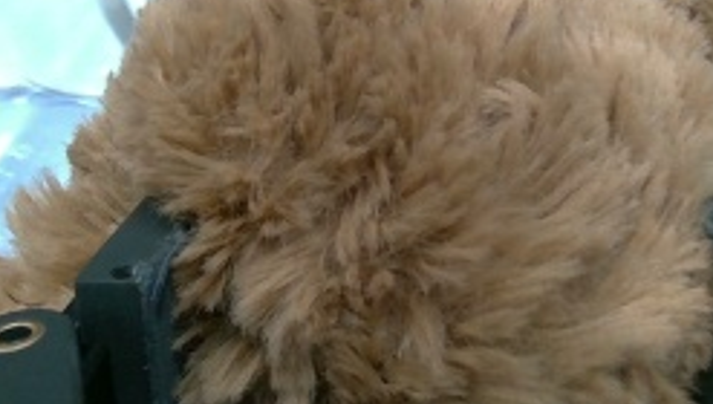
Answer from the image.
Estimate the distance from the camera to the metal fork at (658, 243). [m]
Not found.
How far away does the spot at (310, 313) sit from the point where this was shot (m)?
0.073
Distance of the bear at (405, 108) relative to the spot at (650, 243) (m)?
0.034
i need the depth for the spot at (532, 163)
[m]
0.073
